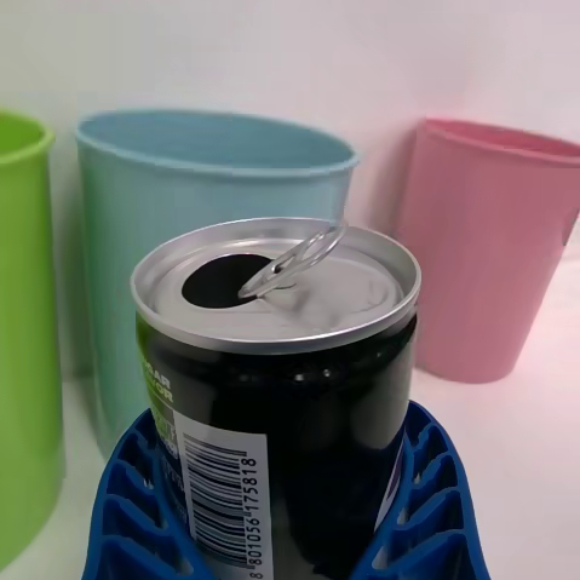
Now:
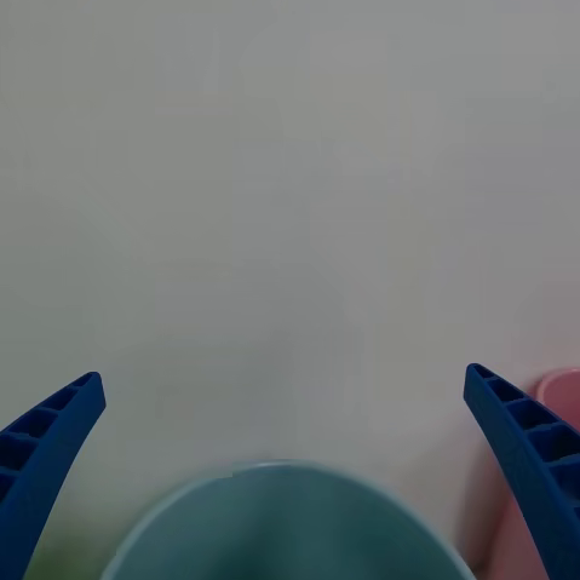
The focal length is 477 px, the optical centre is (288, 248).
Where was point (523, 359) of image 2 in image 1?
[410, 91]
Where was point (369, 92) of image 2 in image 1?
out of view
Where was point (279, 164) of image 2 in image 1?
out of view
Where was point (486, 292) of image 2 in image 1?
[376, 13]
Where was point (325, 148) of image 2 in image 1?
out of view
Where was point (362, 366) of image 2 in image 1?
[279, 52]
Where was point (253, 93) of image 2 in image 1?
out of view
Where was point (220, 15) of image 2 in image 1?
out of view
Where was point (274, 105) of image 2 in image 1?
out of view
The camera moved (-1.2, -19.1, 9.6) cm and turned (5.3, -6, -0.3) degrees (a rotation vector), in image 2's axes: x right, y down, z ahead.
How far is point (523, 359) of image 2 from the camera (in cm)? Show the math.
In image 1: (410, 91)
Lens distortion: small
Corrected for the turn = (410, 91) rotated by (-5.3, 6, 0.3) degrees = (462, 135)
Parallax in y = 135 - 359 = -224 px
Pixels from centre = 135 - 248 = -113 px
Depth = (focal length × move down - pixels from centre × move ahead) / parallax = (477 × (-19.1) - (-113) × 9.6) / (-224) = (-9110.7 - (-1084.8)) / (-224) = -8025.9 / (-224) = 35.8 cm
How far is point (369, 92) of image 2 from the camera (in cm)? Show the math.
In image 1: out of view, so can't triangulate
Estimated depth ≈ 25.1 cm
